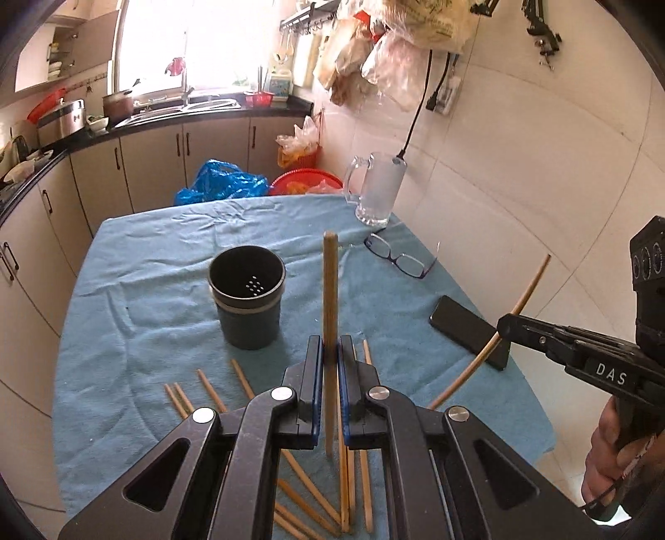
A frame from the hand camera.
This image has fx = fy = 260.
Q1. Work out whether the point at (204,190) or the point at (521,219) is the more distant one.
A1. the point at (204,190)

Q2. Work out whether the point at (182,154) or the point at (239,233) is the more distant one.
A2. the point at (182,154)

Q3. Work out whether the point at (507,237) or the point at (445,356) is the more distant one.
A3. the point at (507,237)

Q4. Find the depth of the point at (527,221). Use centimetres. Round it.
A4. ~41 centimeters

